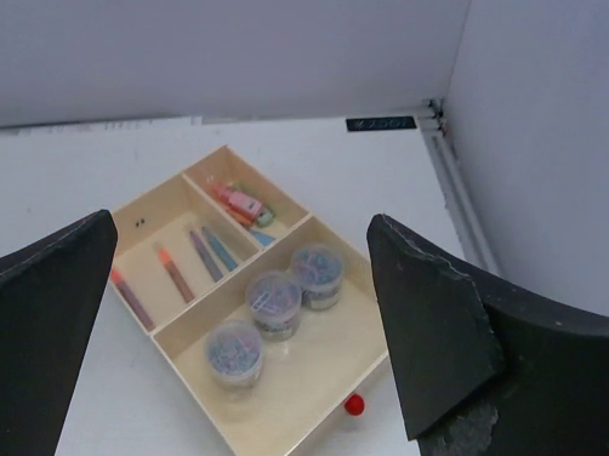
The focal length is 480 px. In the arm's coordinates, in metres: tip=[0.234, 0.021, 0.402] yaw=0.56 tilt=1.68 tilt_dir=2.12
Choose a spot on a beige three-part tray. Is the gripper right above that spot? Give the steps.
Beige three-part tray: pixel (334, 358)
Going straight down, the gripper lands: below the image
Gap right in the image ≈ 0.052 m
Gap up in the image ≈ 0.124 m
Image right, in the arm's axes = (cos(yaw), sin(yaw)) = (cos(0.56), sin(0.56)) = (0.847, 0.531)
Image up, in the arm's axes = (-sin(yaw), cos(yaw)) = (-0.531, 0.847)
Move = gap right × image right + gap up × image up = 0.052 × (0.847, 0.531) + 0.124 × (-0.531, 0.847) = (-0.022, 0.133) m
Target = tip + move = (0.234, 0.021) + (-0.022, 0.133) = (0.212, 0.154) m
Length of the move = √((-0.022)² + 0.133²) = 0.135 m
Lined up (within 0.02 m)? 0.135 ≥ 0.02, so no
